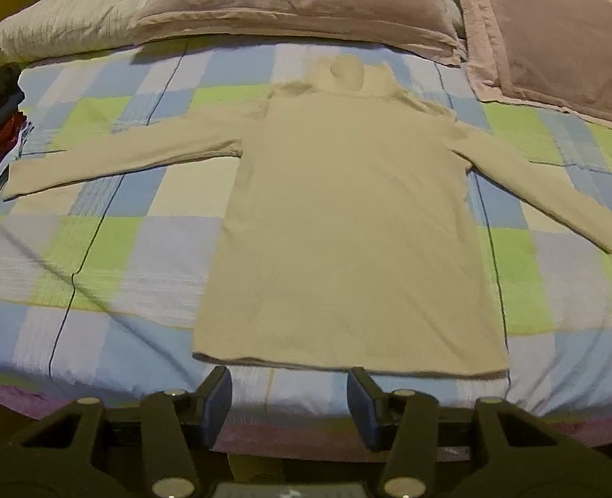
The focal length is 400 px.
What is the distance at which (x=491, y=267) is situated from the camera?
472mm

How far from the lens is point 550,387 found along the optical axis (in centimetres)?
37.6

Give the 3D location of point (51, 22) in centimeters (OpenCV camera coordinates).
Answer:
(-67.9, -63.7, 78.1)

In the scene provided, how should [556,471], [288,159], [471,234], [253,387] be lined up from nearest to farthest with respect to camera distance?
[556,471], [253,387], [471,234], [288,159]

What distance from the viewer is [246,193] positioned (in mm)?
549

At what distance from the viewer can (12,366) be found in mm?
404

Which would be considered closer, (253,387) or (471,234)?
(253,387)

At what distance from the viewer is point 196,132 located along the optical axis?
0.65m

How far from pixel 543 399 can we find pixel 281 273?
0.34 meters

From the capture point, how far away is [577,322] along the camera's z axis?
42.2 cm

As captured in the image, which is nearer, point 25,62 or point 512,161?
point 512,161

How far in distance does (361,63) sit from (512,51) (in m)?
0.34

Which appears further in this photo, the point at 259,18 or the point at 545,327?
the point at 259,18

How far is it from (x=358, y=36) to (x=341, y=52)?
0.192 ft

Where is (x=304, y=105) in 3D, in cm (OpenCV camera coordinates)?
(-0.2, -25.4, 67.5)

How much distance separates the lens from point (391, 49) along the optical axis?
793 millimetres

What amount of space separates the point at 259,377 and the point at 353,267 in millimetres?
168

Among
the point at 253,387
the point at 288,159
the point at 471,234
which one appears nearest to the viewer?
the point at 253,387

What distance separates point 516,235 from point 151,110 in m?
0.67

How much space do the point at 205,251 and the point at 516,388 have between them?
0.41 m

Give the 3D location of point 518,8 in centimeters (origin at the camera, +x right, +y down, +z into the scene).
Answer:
(49.4, -57.1, 70.2)

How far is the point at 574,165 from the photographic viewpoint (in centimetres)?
61.6

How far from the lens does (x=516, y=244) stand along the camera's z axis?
497mm
